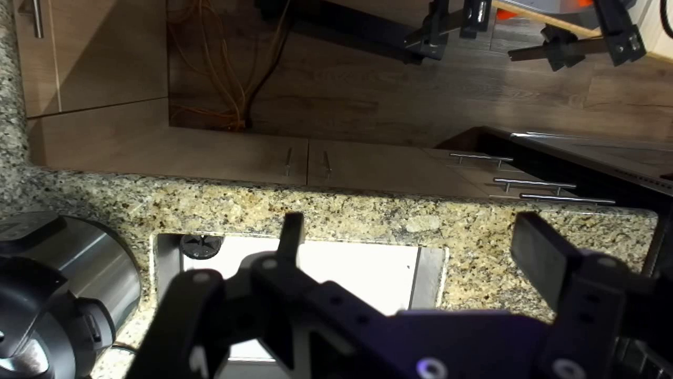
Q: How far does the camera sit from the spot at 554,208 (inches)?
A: 28.5
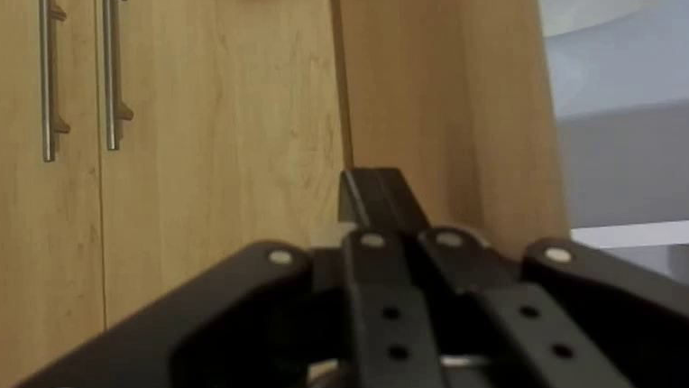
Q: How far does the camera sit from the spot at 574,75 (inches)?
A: 29.6
